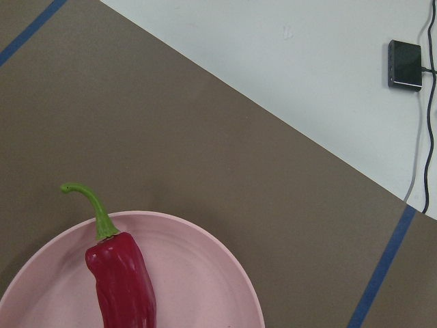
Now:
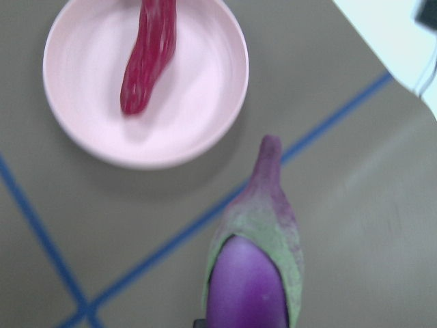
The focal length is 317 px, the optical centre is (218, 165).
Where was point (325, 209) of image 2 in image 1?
out of view
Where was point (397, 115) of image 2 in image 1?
out of view
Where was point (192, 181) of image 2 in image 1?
out of view
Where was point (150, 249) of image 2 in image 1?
out of view
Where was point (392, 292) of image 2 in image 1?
out of view
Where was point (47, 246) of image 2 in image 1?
out of view
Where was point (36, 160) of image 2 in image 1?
out of view
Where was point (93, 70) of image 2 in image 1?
out of view
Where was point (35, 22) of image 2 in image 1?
out of view
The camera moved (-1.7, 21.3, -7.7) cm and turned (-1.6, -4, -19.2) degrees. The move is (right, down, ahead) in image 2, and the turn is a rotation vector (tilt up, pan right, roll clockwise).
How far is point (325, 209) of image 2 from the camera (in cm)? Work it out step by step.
Same point in image 1: out of view, so can't triangulate
Depth by eye ≈ 32.6 cm
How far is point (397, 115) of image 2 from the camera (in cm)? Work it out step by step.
Same point in image 1: out of view, so can't triangulate
Depth by eye ≈ 35.2 cm
